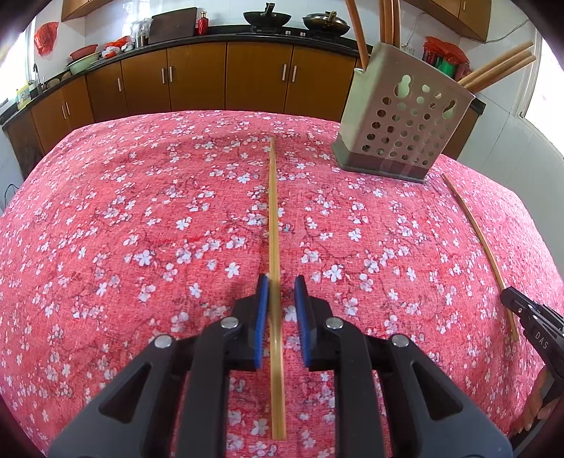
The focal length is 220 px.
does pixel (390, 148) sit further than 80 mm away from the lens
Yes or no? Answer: yes
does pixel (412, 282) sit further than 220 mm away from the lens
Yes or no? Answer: no
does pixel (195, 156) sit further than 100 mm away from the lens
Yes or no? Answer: yes
